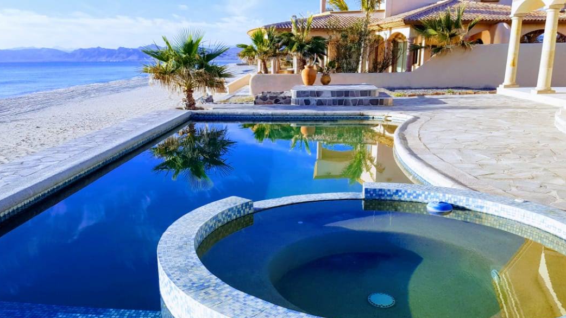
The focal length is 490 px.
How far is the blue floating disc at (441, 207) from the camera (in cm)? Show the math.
Opposite edges: (426, 207), (453, 209)
Real size ≈ 29.8 cm
Size in pixels = √((453 - 426)² + (209 - 207)²) = 27 px
Distance from the camera = focal length · real size / size in pixels = 490 · 29.8 / 27 = 540.8 cm
